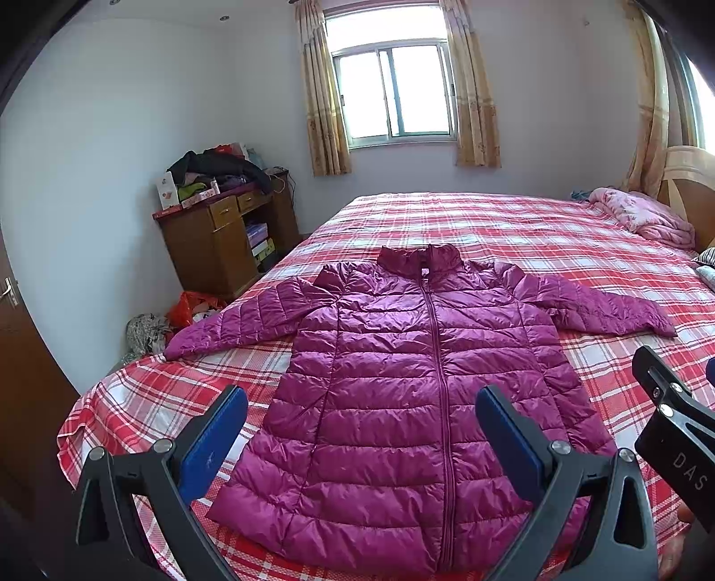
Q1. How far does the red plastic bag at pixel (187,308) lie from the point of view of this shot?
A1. The distance from the camera to the red plastic bag at pixel (187,308) is 1.52 meters.

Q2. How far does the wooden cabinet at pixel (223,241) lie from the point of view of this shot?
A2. The distance from the camera to the wooden cabinet at pixel (223,241) is 1.59 meters.

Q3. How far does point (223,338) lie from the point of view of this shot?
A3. The distance from the camera to point (223,338) is 0.46 meters.

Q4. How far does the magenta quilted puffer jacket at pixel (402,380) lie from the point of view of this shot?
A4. The distance from the camera to the magenta quilted puffer jacket at pixel (402,380) is 0.33 meters.

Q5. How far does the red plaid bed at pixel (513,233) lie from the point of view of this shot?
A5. The distance from the camera to the red plaid bed at pixel (513,233) is 0.77 meters.

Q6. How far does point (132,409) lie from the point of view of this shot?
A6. The distance from the camera to point (132,409) is 0.33 meters.

